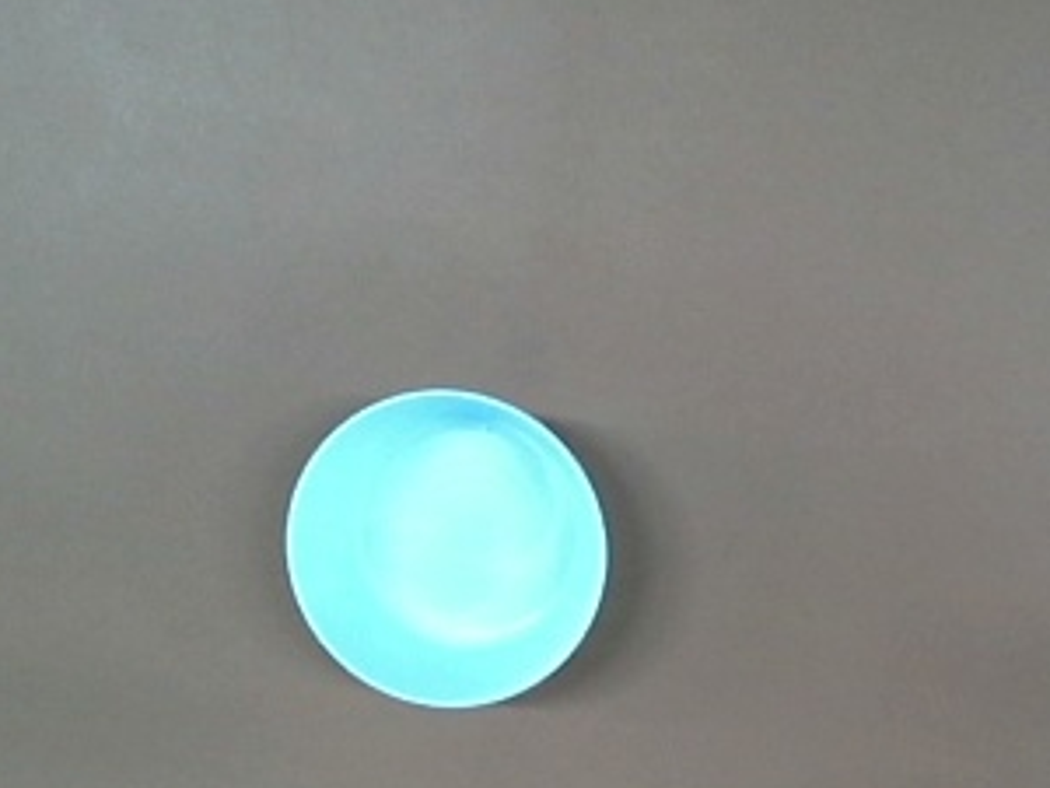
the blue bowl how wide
roughly 12.0 centimeters
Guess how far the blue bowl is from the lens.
roughly 53.9 centimeters
